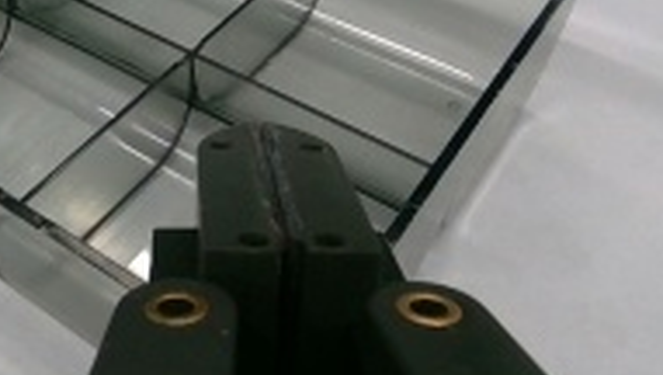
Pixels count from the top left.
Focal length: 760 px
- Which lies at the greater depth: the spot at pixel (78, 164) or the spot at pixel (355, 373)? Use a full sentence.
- In terms of distance to the camera, between the spot at pixel (78, 164) and the spot at pixel (355, 373) the larger belongs to the spot at pixel (78, 164).
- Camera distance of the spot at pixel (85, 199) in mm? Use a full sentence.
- The depth at the spot at pixel (85, 199) is 163 millimeters.
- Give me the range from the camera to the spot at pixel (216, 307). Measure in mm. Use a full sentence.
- Seen from the camera, the spot at pixel (216, 307) lies at a depth of 70 millimeters.
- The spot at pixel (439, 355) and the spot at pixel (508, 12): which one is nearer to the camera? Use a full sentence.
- Between the spot at pixel (439, 355) and the spot at pixel (508, 12), the one that comes first in depth is the spot at pixel (439, 355).
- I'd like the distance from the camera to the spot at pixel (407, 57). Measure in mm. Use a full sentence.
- Relative to the camera, the spot at pixel (407, 57) sits at a depth of 205 millimeters.
